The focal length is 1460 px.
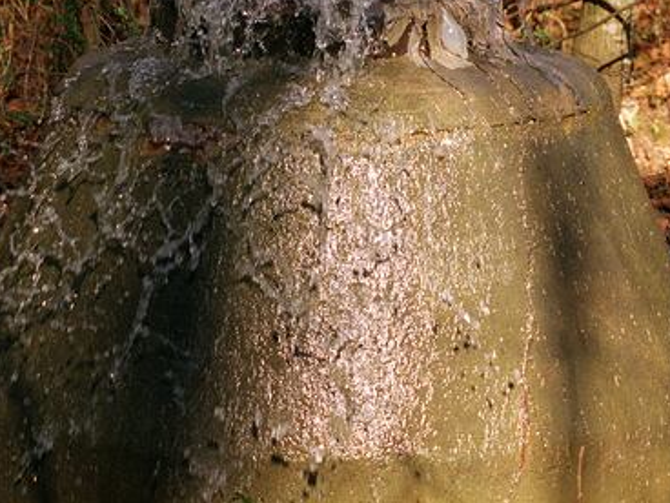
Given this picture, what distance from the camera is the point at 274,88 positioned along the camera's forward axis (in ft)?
12.6

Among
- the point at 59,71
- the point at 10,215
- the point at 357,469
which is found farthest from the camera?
the point at 59,71

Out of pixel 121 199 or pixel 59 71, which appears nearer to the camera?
pixel 121 199

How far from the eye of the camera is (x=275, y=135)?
3.79 metres

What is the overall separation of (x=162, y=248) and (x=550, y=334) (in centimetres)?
104

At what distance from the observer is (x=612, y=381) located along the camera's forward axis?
13.0 feet

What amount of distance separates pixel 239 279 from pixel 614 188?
1.17 m

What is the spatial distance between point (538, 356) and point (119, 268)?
1122mm

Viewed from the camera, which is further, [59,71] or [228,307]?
[59,71]

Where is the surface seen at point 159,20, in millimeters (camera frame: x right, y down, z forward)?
(-495, -649, 4132)

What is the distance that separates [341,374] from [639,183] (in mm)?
1274

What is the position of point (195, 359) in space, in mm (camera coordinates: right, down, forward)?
(-356, 277, 3734)

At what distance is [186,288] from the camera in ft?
12.4

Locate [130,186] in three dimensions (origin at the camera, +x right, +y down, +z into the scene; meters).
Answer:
(-0.54, -0.17, 3.89)

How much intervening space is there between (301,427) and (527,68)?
4.01ft

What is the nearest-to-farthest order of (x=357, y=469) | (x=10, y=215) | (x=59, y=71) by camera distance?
(x=357, y=469) → (x=10, y=215) → (x=59, y=71)

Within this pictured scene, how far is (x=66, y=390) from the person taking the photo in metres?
3.88

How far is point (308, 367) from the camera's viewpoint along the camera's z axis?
12.2ft

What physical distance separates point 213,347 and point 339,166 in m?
0.56

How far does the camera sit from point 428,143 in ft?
12.5

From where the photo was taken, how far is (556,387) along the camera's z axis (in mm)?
3839

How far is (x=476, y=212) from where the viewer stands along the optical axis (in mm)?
3843

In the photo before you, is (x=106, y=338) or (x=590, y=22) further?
(x=590, y=22)
